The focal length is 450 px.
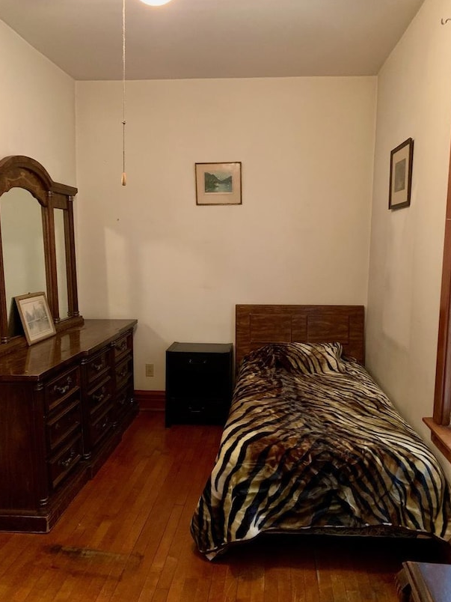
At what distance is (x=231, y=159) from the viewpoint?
12.0ft

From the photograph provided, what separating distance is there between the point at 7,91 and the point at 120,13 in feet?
2.70

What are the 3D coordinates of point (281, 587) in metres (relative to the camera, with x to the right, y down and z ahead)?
(0.24, 1.20, 1.90)

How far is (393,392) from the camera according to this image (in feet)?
9.48

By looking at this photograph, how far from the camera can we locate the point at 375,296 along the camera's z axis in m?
3.42

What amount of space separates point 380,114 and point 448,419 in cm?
237

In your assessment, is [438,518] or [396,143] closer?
[438,518]

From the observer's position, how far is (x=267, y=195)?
3669mm

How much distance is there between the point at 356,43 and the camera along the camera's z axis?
2941 millimetres

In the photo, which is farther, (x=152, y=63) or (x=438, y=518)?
(x=152, y=63)

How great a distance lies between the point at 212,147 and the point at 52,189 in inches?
50.7

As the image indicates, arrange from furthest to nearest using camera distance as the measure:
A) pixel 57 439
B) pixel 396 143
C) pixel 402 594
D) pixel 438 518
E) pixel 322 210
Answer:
pixel 322 210 > pixel 396 143 > pixel 57 439 > pixel 438 518 > pixel 402 594

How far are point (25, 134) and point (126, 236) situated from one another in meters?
1.11

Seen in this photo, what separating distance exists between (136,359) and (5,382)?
1774mm

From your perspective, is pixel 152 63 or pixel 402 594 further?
pixel 152 63

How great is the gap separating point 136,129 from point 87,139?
1.38ft

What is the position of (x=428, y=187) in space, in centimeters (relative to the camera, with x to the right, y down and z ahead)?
(105, -59, 233)

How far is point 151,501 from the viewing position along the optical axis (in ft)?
8.34

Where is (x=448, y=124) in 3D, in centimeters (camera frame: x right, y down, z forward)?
(103, -81, 208)

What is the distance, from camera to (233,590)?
189 centimetres

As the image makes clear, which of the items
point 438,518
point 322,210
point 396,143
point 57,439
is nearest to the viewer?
point 438,518

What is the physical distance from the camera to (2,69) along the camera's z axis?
2.68 meters

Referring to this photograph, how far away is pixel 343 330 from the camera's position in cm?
368
